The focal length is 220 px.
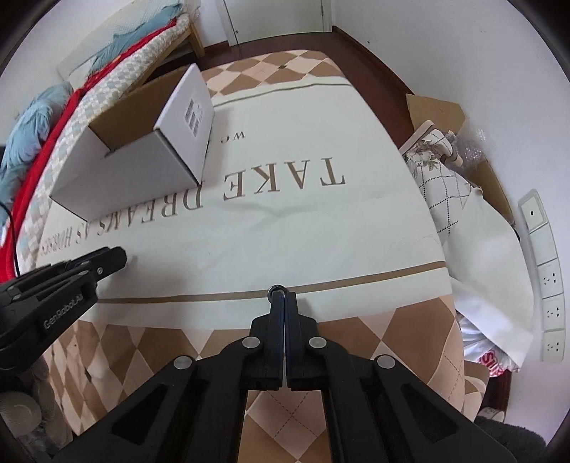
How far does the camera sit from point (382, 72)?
886 mm

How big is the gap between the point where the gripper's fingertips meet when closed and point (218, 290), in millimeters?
48

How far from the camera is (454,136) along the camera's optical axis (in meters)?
0.45

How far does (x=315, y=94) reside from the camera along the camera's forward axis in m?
0.21

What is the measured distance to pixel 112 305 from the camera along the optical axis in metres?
0.15

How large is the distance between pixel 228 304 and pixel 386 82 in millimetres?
1329

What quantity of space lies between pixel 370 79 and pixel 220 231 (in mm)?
1273

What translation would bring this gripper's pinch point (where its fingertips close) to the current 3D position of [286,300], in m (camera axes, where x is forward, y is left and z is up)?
(-0.017, 0.000, 0.006)

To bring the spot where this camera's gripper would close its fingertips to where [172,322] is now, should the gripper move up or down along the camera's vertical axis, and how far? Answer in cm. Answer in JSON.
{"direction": "down", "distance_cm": 2.3}

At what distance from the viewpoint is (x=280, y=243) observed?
0.492 feet

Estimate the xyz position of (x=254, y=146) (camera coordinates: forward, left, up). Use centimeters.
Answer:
(18.6, 2.6, 8.7)

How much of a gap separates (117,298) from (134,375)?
0.07 m

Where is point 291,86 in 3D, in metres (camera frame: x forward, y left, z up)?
(0.218, -0.010, 0.188)

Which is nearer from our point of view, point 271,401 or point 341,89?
point 271,401

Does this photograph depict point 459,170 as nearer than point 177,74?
No

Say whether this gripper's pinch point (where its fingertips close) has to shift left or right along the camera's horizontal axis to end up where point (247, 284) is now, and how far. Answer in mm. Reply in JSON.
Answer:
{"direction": "left", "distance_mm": 25}

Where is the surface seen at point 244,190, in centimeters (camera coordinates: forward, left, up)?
(16.9, 3.1, 4.1)

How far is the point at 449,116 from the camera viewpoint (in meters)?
0.44

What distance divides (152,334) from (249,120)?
21.9 centimetres

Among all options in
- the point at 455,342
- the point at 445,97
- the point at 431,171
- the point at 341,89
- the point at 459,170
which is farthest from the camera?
the point at 445,97

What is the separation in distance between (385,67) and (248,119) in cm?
120.7

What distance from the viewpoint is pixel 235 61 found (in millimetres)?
1171

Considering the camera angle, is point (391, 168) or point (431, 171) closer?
point (391, 168)

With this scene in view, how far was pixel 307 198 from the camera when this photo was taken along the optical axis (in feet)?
0.52

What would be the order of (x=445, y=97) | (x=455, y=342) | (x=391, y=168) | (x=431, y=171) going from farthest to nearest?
(x=445, y=97) > (x=431, y=171) > (x=391, y=168) > (x=455, y=342)

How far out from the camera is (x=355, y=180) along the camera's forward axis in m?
0.16

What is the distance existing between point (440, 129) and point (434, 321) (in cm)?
61.6
